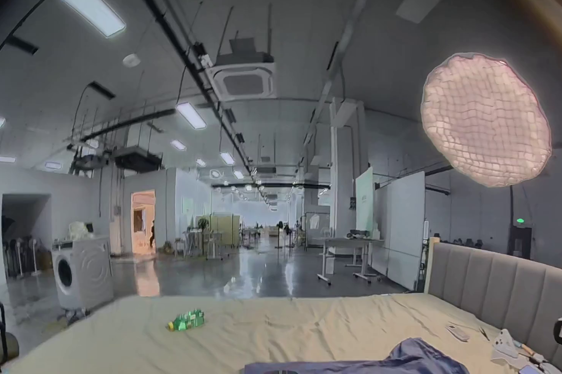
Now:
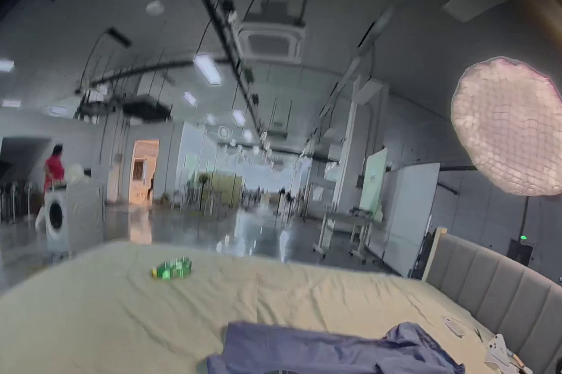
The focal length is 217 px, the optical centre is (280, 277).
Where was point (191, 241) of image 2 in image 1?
[198, 286]
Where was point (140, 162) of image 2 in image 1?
[139, 212]
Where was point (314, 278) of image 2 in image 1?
[318, 311]
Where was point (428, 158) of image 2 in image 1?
[414, 166]
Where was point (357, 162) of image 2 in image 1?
[346, 185]
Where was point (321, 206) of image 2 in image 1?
[319, 233]
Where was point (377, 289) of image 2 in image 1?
[380, 310]
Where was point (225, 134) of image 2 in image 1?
[216, 175]
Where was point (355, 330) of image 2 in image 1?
[360, 355]
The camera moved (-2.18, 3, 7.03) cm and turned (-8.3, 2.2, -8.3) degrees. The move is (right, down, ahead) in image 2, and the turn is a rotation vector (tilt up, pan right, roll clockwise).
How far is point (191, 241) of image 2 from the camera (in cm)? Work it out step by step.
Same point in image 1: (198, 286)
Lens distortion: small
Without the rotation = (198, 286) rotated by (8.3, -2.2, 8.3) degrees = (189, 242)
Disparity in x = 189 - 191 = -2 px, too small to triangulate
Depth: about 309.9 cm
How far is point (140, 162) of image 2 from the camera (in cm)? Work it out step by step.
Same point in image 1: (139, 212)
Lens distortion: too large to triangulate
Depth: about 579.5 cm
